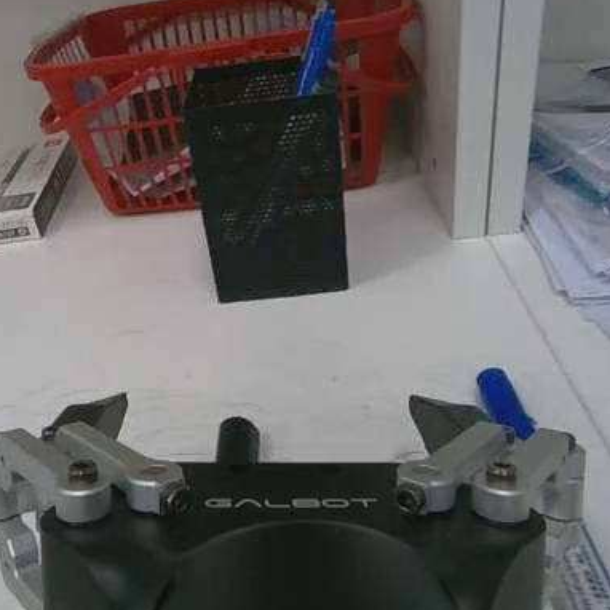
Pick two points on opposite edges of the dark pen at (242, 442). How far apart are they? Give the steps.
Physical span: about 1.7 cm
Edge pixels: (217, 442), (259, 442)
Span in pixels = 259 - 217 = 42 px
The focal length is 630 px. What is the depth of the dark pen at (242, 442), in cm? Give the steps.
Depth = focal length * physical span / span in pixels = 630 * 1.7 / 42 = 25.5 cm
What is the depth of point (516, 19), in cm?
29.7
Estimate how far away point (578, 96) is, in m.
0.41
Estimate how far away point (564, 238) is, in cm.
33.2
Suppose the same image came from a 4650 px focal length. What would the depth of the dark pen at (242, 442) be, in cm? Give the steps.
Depth = focal length * physical span / span in pixels = 4650 * 1.7 / 42 = 188.2 cm
